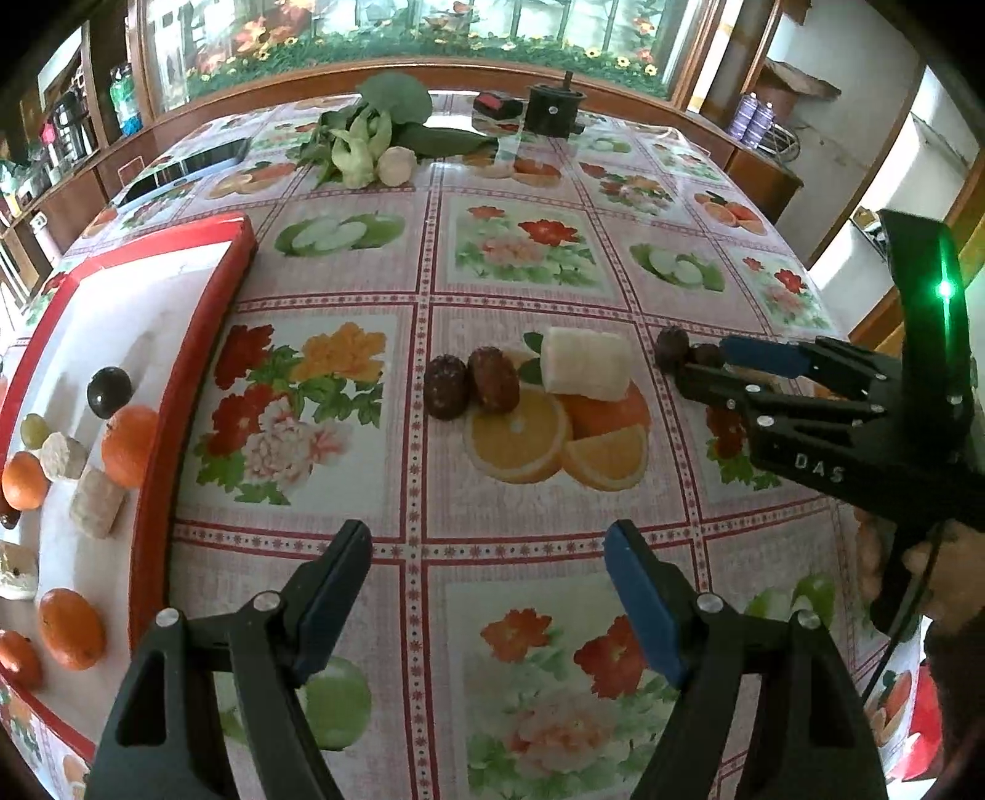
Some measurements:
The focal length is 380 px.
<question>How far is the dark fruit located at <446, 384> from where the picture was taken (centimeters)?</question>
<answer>The camera is 14.6 cm from the dark fruit located at <446, 384>.</answer>
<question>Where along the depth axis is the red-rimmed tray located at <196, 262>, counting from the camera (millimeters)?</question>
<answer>179 mm.</answer>
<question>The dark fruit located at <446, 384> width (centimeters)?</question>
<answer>Around 1.8 cm, I'd say.</answer>
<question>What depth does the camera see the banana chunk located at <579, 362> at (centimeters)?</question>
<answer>The banana chunk located at <579, 362> sits about 14.7 cm away.</answer>
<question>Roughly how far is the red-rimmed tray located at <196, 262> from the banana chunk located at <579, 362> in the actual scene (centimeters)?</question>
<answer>It comes to 24.5 cm.</answer>
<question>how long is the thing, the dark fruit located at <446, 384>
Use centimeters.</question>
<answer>It measures roughly 2.7 cm.</answer>
